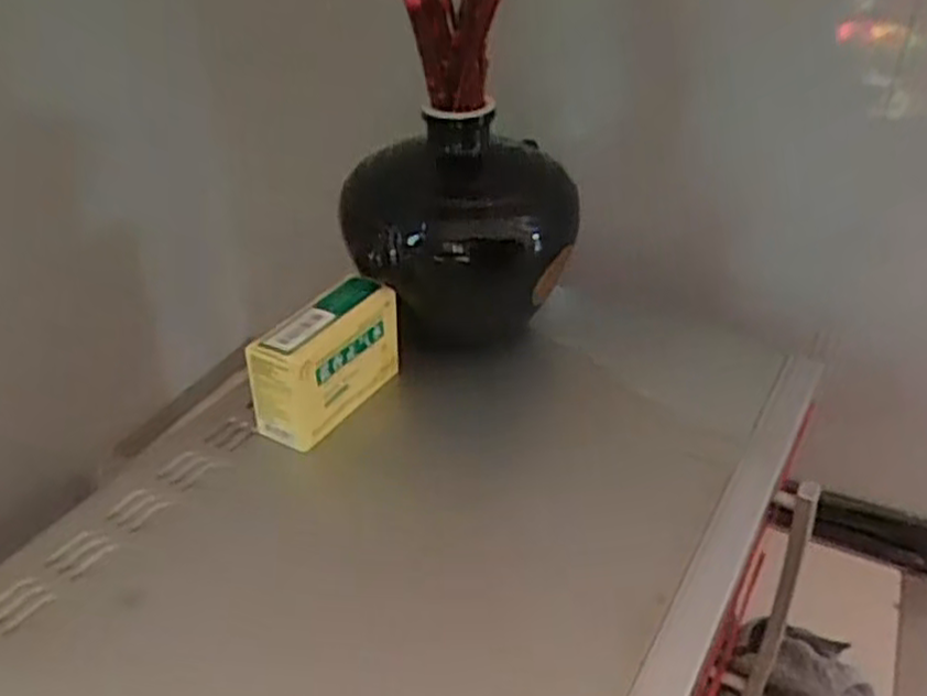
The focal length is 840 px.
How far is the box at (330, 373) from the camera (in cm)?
54.6
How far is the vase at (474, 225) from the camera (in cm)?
58.2
